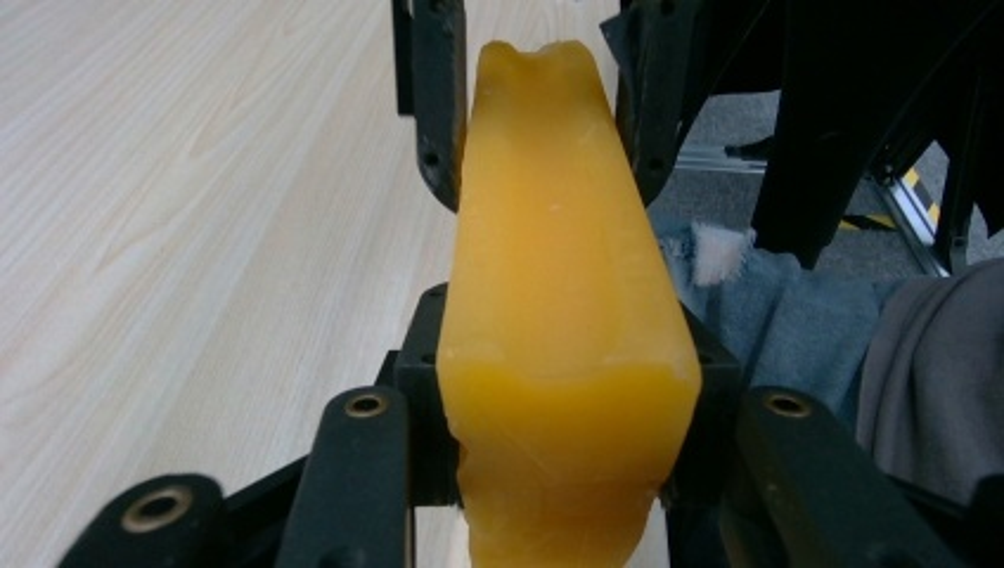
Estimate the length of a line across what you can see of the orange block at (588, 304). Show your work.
Real span ≈ 3.0 cm
Endpoints: (446, 304), (678, 304)
Apparent span = 678 - 446 = 232 px
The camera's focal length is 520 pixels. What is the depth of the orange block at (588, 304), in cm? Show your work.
Distance from the camera = focal length × real span / apparent span = 520 × 3.0 / 232 = 6.7 cm
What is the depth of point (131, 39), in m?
0.37
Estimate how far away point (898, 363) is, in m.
0.22
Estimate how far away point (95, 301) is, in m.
0.23
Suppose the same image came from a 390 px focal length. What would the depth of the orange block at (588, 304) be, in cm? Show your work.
Distance from the camera = focal length × real span / apparent span = 390 × 3.0 / 232 = 5.0 cm
